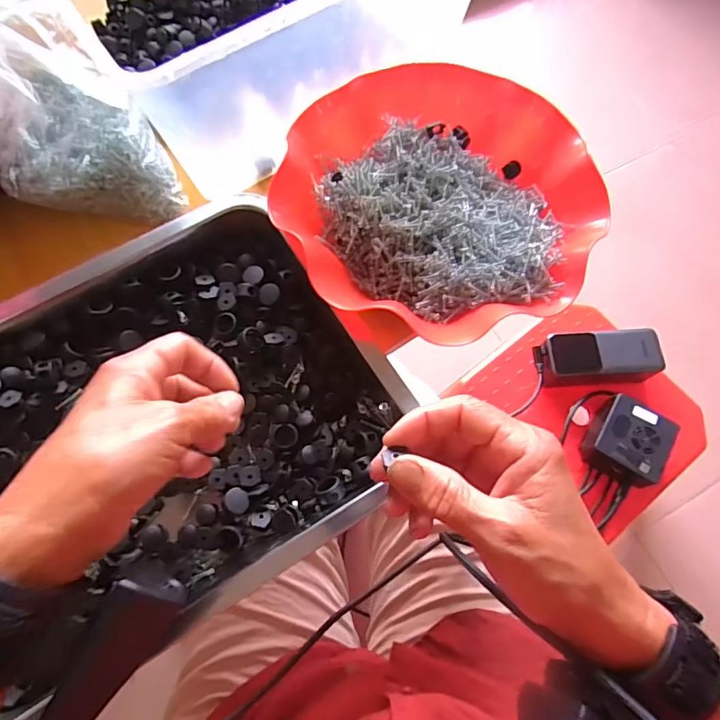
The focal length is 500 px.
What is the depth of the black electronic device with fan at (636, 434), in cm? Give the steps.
Endpoints: (591, 422), (668, 461)
Actual size ≈ 9.5 cm
Apparent size = √((668 − 591)² + (461 − 422)²) = 86 px
Distance from the camera = focal length × actual size / apparent size = 500 × 9.5 / 86 = 55.2 cm
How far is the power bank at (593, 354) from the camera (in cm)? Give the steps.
Endpoints: (537, 361), (662, 352)
Actual size ≈ 14.3 cm
Apparent size = √((662 − 537)² + (361 − 352)²) = 125 px
Distance from the camera = focal length × actual size / apparent size = 500 × 14.3 / 125 = 57.2 cm
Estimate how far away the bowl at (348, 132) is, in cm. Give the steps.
Endpoints: (268, 205), (609, 205)
Actual size ≈ 24.9 cm
Apparent size = 609 − 268 = 341 px
Distance from the camera = focal length × actual size / apparent size = 500 × 24.9 / 341 = 36.5 cm
